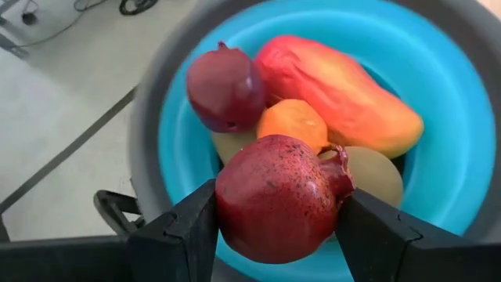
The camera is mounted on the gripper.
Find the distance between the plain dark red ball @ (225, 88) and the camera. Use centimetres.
13.1 cm.
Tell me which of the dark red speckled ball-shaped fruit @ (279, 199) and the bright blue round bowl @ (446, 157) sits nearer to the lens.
The dark red speckled ball-shaped fruit.
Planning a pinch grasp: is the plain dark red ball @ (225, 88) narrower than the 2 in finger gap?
Yes.
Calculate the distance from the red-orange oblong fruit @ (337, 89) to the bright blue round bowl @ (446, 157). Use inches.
2.7 in.
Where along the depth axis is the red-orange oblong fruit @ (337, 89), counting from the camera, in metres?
0.149 m.
